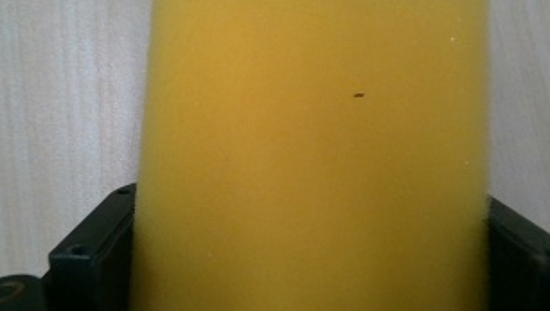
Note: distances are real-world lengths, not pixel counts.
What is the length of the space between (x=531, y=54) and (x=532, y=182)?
3.8cm

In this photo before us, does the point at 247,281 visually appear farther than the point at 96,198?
No

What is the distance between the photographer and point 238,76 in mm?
66

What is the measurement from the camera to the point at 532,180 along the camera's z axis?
11.4 cm

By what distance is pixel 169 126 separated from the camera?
0.07m

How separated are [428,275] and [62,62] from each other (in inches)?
4.35

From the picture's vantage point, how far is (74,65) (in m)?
0.11

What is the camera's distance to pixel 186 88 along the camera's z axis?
0.216ft

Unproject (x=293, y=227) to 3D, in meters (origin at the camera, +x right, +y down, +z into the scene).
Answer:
(0.003, 0.012, 0.064)

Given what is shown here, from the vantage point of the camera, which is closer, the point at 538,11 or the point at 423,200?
the point at 423,200

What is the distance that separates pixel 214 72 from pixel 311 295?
0.04 meters

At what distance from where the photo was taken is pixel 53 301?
0.06 metres

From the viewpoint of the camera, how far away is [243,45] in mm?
67

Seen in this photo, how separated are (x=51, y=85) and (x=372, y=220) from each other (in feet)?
0.32

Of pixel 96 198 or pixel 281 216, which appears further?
pixel 96 198

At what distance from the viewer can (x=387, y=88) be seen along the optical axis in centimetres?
6.7

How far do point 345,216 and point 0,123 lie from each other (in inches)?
4.06

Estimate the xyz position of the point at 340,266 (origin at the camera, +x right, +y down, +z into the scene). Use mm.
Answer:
(11, 18, 64)

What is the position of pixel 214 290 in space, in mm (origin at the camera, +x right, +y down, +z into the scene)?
(-10, 22, 63)

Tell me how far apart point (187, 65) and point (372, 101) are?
0.104 feet

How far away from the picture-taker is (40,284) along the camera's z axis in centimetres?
5.8
